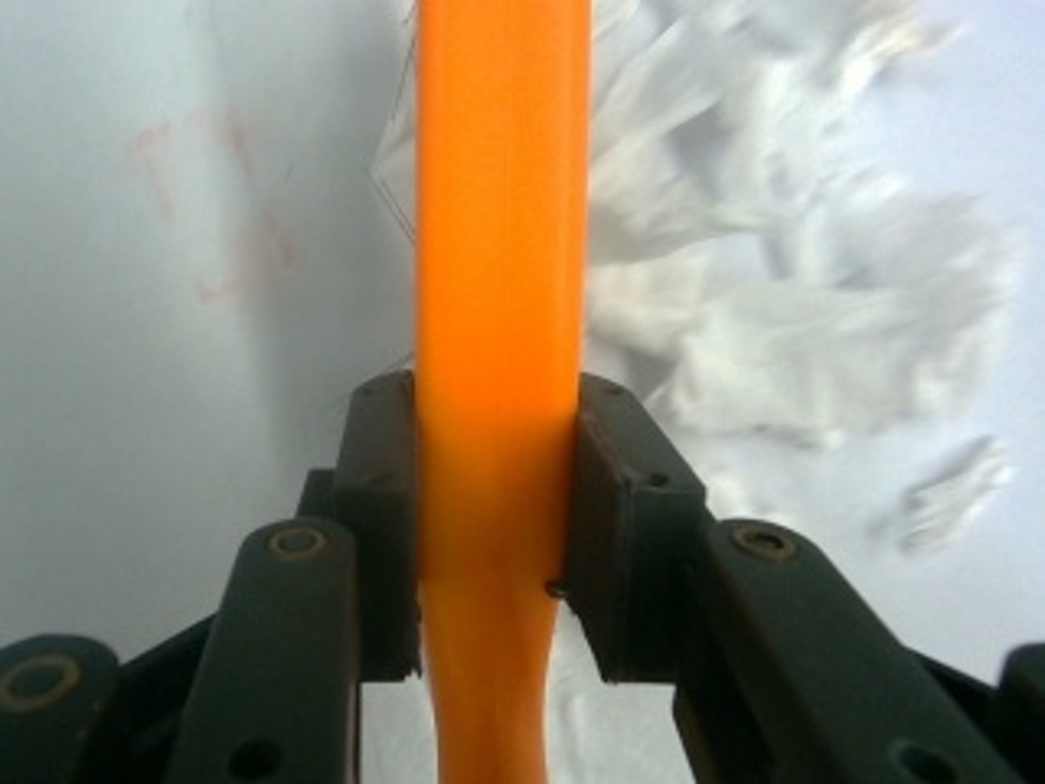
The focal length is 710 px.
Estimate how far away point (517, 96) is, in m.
0.084
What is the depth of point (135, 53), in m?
0.177
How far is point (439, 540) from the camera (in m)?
0.094
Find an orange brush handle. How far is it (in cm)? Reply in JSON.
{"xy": [504, 50], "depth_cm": 8.3}
